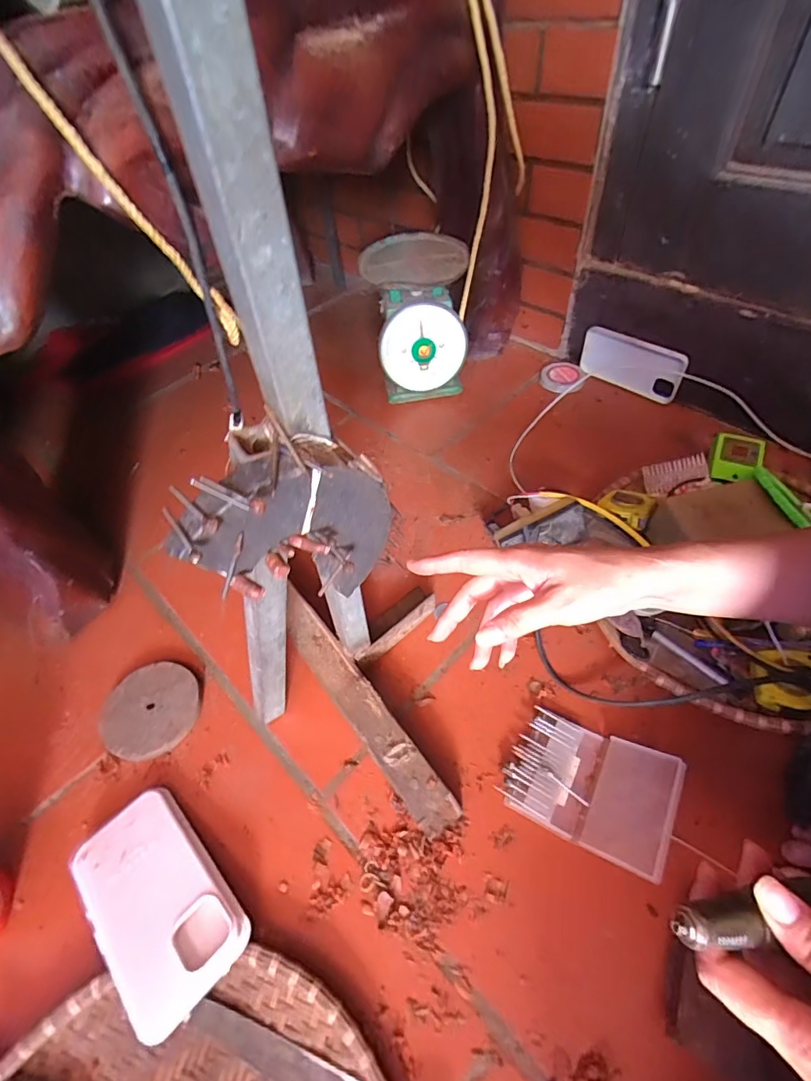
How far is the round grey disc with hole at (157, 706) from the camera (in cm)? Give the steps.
Edge pixels: (101, 712), (200, 712)
Actual size ≈ 10.6 cm
Apparent size = 200 - 101 = 99 px
Focal length ≈ 480 px
Distance = focal length * actual size / apparent size = 480 * 10.6 / 99 = 51.4 cm
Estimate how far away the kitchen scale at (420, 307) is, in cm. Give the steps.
Edge pixels: (406, 231), (434, 398)
Actual size ≈ 27.4 cm
Apparent size = sqrt((434 - 406)^2 + (398 - 231)^2) = 169 px
Distance = focal length * actual size / apparent size = 480 * 27.4 / 169 = 77.8 cm
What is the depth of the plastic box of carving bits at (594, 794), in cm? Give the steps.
Edge pixels: (505, 765), (673, 827)
Actual size ≈ 16.0 cm
Apparent size = sqrt((673 - 505)^2 + (827 - 765)^2) = 179 px
Distance = focal length * actual size / apparent size = 480 * 16.0 / 179 = 42.9 cm
